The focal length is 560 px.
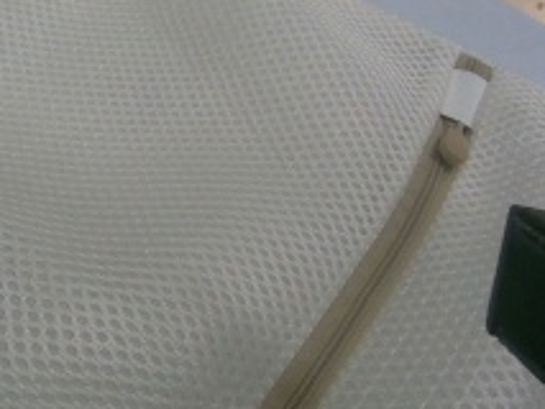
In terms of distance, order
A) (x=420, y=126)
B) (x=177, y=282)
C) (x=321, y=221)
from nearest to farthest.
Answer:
(x=177, y=282) < (x=321, y=221) < (x=420, y=126)

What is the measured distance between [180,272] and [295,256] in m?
0.04

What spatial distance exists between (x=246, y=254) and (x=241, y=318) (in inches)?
0.79

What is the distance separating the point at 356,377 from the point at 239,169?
7.3cm

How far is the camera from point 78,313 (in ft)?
0.47

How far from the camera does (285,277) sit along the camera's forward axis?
6.67 inches

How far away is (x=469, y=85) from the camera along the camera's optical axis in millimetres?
235

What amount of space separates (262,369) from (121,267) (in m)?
0.05

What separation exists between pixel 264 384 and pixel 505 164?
0.12 m

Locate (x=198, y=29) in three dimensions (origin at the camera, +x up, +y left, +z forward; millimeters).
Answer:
(68, 29, 212)

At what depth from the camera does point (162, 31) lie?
208mm

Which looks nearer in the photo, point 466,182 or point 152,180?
point 152,180

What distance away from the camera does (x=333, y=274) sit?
17.6 centimetres

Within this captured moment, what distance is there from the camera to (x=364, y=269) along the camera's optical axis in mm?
180

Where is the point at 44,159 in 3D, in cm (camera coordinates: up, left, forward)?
(1.4, 7.3, 16.8)

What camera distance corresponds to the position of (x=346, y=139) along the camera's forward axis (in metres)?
0.20

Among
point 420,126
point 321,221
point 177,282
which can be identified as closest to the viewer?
point 177,282

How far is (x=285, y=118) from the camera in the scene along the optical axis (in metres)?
0.20

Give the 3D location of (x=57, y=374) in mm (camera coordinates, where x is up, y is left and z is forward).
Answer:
(-43, 54, 134)

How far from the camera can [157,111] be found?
7.51 inches

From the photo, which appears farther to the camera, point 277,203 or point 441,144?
point 441,144

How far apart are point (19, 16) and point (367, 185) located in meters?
0.14

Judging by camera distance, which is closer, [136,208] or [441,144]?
[136,208]
